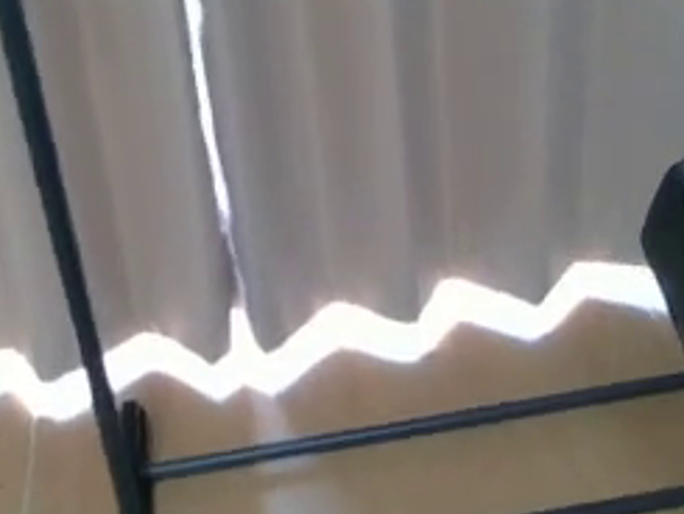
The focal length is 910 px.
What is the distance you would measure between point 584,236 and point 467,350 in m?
0.216

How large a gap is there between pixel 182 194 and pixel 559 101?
45.3 centimetres

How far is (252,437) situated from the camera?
3.549ft

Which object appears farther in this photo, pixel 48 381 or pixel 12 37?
pixel 48 381

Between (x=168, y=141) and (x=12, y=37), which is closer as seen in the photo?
(x=12, y=37)

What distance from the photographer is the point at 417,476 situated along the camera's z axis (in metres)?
1.026

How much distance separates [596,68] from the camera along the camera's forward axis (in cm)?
109.3

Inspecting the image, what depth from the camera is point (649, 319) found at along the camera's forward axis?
122.9cm

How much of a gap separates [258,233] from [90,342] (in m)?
0.324

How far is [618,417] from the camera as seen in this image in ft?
3.560

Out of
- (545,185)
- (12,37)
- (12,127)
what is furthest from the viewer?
(545,185)

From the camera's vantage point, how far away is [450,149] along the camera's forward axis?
111.4 centimetres

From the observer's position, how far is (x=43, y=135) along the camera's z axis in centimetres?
72.0

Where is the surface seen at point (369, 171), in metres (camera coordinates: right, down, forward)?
(0.029, -0.102, 1.094)

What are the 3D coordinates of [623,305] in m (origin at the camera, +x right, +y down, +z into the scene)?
(0.369, 0.064, 1.255)

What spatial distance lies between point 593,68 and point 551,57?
6.8 centimetres

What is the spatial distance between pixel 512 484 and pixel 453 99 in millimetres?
439

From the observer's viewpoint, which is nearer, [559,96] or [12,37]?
[12,37]

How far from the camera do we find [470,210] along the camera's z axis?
1.167 metres

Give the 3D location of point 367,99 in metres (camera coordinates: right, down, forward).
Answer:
(0.024, -0.180, 1.040)

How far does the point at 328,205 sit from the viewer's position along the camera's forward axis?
1123mm

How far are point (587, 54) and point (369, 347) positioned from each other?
0.447 m

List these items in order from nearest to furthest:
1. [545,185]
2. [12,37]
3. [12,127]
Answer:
[12,37] < [12,127] < [545,185]
